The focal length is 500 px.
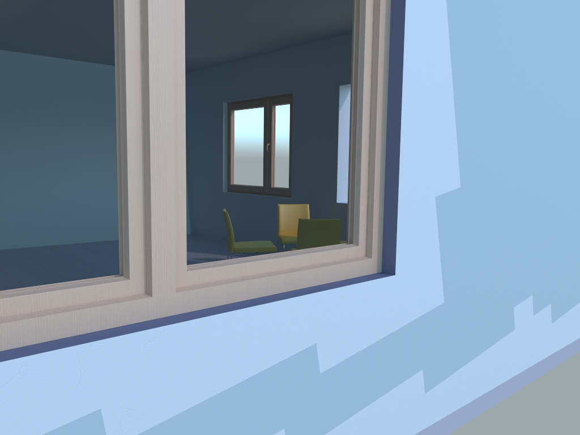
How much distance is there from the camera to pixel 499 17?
228 cm

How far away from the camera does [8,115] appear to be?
6333mm

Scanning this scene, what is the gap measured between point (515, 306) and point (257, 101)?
4666mm

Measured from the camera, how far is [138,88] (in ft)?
4.22

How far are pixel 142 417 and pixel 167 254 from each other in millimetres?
419

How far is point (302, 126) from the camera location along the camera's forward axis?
5889 millimetres

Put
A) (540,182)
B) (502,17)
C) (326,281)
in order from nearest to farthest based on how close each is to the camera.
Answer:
(326,281) < (502,17) < (540,182)

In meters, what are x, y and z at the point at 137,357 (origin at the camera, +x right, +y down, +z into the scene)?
(-0.38, 0.35, 1.25)

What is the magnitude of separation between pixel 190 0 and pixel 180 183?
3.42 meters

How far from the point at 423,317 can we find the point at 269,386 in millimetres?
830

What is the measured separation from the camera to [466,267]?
7.51 feet

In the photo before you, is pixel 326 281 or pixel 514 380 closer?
pixel 326 281

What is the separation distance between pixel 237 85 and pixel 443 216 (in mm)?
5182

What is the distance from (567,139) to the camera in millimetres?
2931

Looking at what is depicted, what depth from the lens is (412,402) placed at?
2.09 m

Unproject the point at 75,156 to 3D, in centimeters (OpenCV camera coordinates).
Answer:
(-292, -83, 685)

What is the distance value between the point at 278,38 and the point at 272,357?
4653 millimetres

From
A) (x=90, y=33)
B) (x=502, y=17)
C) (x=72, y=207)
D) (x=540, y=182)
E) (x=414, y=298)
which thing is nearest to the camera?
(x=414, y=298)

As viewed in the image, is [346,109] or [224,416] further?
[346,109]

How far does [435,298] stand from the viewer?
2143 mm

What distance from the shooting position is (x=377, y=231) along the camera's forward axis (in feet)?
6.38

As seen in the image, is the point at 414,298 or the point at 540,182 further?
the point at 540,182

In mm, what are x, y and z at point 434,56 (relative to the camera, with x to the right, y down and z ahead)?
(570, -632, 1977)
